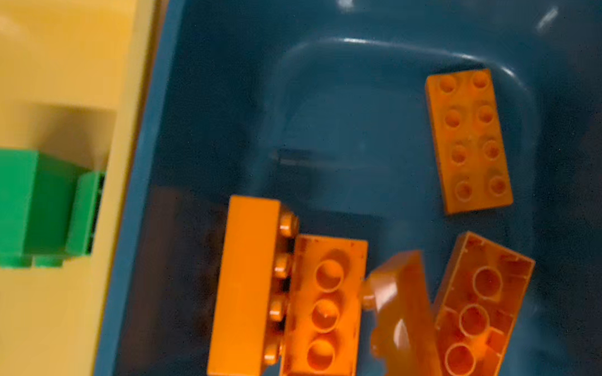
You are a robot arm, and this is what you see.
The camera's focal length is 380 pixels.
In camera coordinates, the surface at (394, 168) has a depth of 18 cm.
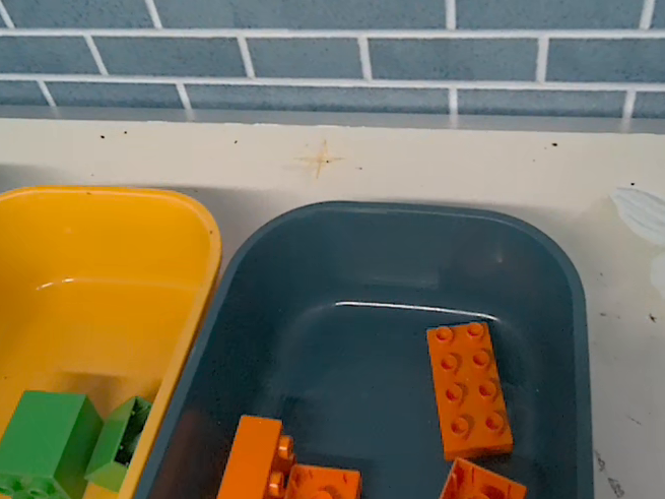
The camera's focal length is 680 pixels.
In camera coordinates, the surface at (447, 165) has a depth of 45 cm.
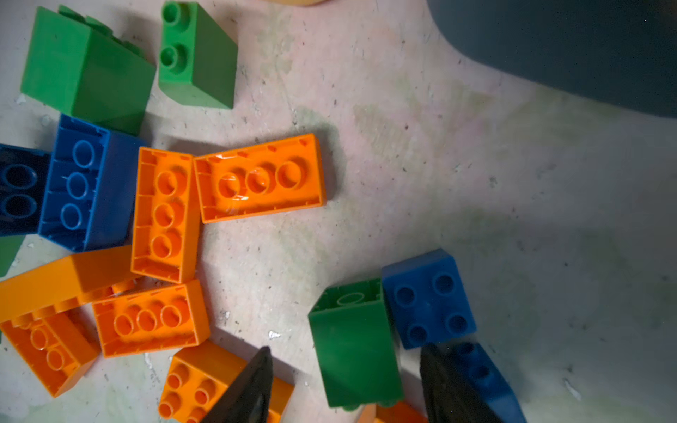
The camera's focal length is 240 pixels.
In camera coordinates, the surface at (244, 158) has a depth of 12 cm.
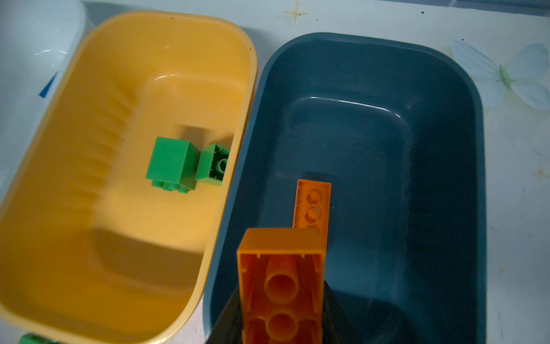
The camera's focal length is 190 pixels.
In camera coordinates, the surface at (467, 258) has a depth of 12 cm.
